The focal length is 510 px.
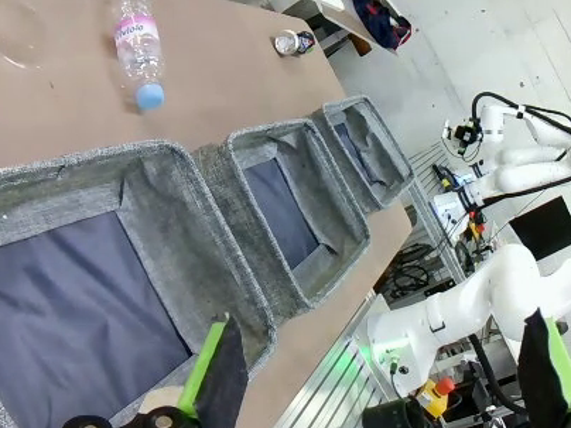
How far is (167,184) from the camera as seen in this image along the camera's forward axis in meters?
0.488

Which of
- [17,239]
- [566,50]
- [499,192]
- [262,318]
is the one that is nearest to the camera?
[17,239]

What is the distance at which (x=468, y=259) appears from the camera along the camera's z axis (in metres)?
2.248

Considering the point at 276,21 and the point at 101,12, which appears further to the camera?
the point at 276,21

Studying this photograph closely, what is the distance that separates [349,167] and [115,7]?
18.66 inches

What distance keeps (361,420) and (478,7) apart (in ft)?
11.125

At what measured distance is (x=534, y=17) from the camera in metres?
3.245

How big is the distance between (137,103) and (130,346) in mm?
275

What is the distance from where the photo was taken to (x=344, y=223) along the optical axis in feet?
2.650

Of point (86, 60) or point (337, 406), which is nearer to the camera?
point (86, 60)

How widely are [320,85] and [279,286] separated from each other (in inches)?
26.86

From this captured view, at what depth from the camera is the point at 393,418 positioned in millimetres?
941

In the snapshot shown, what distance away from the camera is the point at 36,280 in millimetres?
381

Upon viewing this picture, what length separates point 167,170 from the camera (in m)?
0.484

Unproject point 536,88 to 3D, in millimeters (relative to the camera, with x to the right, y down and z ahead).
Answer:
(1823, -926, 3366)

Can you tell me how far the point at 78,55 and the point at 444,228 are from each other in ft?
5.893

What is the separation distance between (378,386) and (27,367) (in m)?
0.855

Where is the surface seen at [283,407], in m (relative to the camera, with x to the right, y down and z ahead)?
(-0.007, 0.226, 0.574)

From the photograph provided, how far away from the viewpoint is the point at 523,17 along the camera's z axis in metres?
3.281

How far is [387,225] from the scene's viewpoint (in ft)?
3.677

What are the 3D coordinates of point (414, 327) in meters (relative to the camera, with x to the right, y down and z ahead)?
(0.271, 0.243, 1.050)

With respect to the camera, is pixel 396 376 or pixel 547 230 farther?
pixel 547 230

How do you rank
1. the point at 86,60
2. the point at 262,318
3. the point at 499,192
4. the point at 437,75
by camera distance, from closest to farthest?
the point at 262,318, the point at 86,60, the point at 499,192, the point at 437,75
